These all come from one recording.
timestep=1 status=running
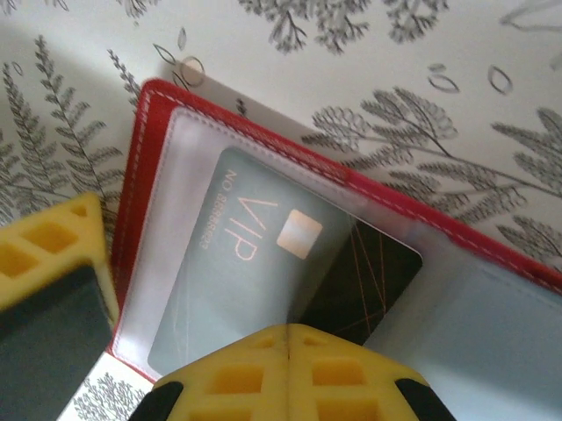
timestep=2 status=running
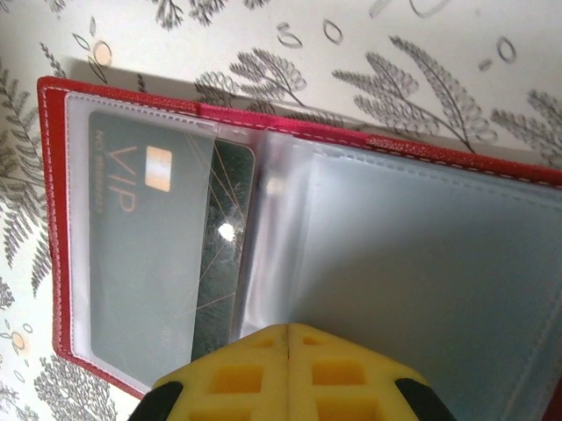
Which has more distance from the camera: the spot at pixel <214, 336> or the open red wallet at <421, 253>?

It's the spot at pixel <214, 336>.

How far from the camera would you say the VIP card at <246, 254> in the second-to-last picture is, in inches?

Depth: 3.7 inches.

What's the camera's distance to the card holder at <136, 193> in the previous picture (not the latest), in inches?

4.0 inches from the camera.

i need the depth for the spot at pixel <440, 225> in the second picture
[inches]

Its depth is about 2.8 inches.

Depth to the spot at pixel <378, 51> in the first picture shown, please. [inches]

Close to 2.9 inches.

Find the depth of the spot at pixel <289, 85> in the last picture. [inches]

Around 3.2 inches.

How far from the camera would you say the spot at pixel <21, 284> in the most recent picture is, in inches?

I'd say 5.9 inches.

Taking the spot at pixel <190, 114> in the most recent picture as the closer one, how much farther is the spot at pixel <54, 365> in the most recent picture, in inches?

2.6 inches more distance.

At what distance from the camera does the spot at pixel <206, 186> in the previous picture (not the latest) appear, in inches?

Looks like 3.6 inches.

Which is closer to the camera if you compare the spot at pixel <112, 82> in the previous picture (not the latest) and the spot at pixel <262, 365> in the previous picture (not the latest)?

The spot at pixel <262, 365> in the previous picture (not the latest), I think.

